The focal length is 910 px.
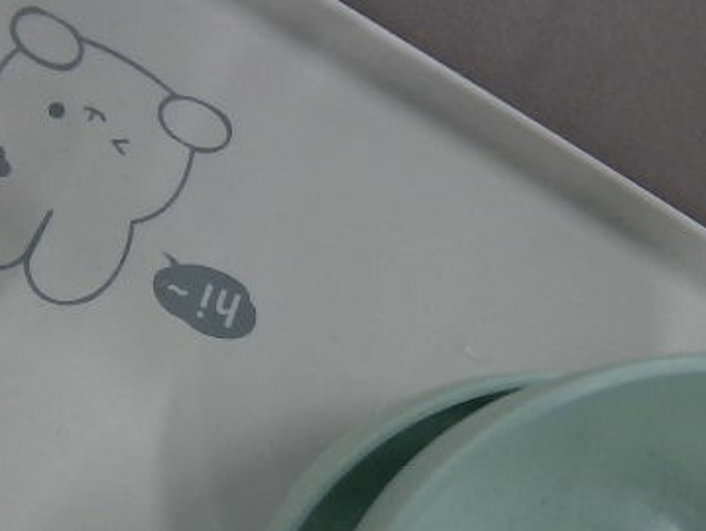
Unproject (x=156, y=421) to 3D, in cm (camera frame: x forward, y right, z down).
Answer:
(23.1, -5.0, 4.0)

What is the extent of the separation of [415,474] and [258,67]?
11.2cm

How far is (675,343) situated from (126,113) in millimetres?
164

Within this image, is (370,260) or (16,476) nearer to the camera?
(16,476)

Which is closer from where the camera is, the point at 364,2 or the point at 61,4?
the point at 61,4

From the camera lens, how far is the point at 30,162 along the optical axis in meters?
0.219

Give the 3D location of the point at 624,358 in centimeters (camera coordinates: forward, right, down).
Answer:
(26.8, 7.6, 2.6)

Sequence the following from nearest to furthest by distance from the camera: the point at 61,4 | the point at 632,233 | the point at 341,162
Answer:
the point at 61,4 → the point at 341,162 → the point at 632,233

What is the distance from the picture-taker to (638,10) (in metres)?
0.262

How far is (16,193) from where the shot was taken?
0.218 meters

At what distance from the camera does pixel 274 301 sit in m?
0.237

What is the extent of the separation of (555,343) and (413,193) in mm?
58

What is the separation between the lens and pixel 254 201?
9.24 inches

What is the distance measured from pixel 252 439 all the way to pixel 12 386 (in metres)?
0.063

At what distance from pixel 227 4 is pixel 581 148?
0.104 m

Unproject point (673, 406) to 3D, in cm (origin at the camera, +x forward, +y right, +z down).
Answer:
(19.3, 6.4, 2.8)

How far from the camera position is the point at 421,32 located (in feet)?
0.807

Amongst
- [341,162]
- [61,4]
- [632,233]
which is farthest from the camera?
[632,233]

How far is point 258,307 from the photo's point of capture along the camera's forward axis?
0.236 m

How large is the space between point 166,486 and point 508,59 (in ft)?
0.476

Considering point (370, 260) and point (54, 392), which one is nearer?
point (54, 392)

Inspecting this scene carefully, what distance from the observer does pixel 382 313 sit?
245 mm

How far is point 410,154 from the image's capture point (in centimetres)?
24.5
